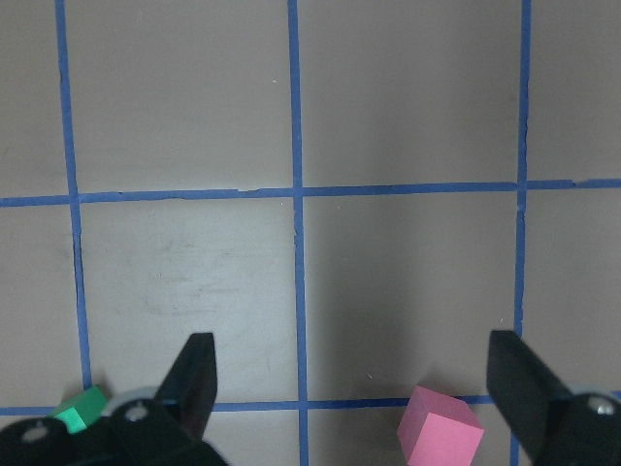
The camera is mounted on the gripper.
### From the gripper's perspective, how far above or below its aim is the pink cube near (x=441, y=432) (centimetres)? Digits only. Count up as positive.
-21.3

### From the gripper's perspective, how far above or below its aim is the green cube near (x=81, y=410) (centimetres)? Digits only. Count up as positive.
-20.0

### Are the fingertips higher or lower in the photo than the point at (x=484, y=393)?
Higher

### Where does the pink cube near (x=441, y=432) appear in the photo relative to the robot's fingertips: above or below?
Below

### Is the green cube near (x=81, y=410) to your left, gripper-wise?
Yes

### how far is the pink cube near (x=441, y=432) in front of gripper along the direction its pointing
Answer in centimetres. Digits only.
24.9

